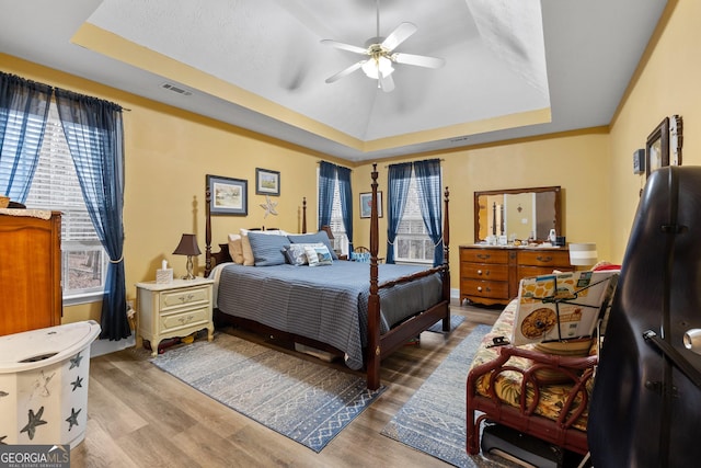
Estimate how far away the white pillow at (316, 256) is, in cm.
397.2
